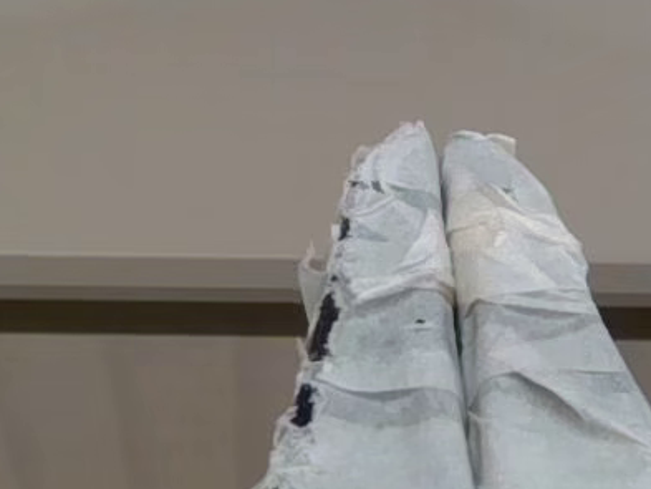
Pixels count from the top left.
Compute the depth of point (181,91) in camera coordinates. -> Approx. 41.4 centimeters
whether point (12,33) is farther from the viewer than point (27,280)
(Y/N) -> Y
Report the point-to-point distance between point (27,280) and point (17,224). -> Approx. 2.2 centimeters
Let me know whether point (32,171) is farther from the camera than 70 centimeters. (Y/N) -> N
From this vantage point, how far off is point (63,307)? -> Approx. 36.4 centimeters
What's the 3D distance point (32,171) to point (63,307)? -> Approx. 5.0 centimeters
